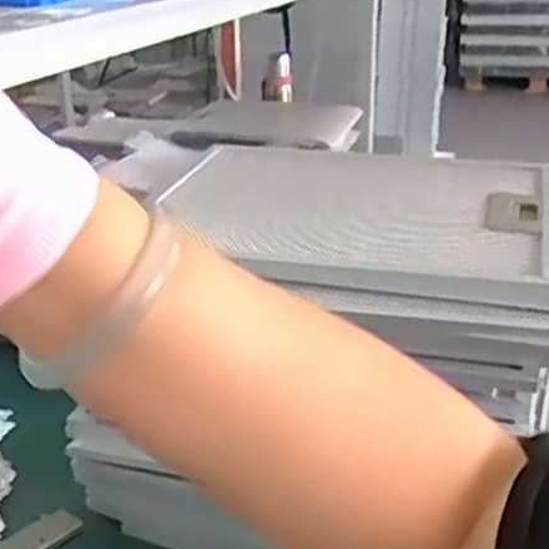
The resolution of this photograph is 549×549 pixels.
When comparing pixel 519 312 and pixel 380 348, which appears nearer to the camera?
pixel 380 348

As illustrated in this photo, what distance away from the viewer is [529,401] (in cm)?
54.0

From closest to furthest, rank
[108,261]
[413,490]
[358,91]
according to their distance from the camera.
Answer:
1. [108,261]
2. [413,490]
3. [358,91]

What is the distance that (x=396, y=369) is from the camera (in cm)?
33.3

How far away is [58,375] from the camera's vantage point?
0.283 metres

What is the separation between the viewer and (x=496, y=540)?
301 mm

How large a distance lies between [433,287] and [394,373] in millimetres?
239

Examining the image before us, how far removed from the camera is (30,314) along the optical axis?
26.9 centimetres

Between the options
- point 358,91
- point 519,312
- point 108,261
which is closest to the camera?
point 108,261

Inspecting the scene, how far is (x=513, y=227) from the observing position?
2.063 ft

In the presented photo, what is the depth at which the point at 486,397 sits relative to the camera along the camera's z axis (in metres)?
0.564

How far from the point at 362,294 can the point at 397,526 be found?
283 millimetres

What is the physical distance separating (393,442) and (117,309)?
119 mm

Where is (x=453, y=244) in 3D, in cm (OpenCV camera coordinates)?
(14.0, -2.3, 65.2)

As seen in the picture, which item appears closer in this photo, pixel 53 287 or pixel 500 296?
pixel 53 287

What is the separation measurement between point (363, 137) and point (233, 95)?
0.322 m

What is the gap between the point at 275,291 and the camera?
1.040ft

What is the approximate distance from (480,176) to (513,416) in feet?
0.944

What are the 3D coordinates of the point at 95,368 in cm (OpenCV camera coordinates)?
(-6.0, 3.2, 27.6)

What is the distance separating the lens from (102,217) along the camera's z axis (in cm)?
26.7

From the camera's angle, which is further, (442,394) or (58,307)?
(442,394)

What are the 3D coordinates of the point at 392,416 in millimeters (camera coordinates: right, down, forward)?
(45, 54, 318)

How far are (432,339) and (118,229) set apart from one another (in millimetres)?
331
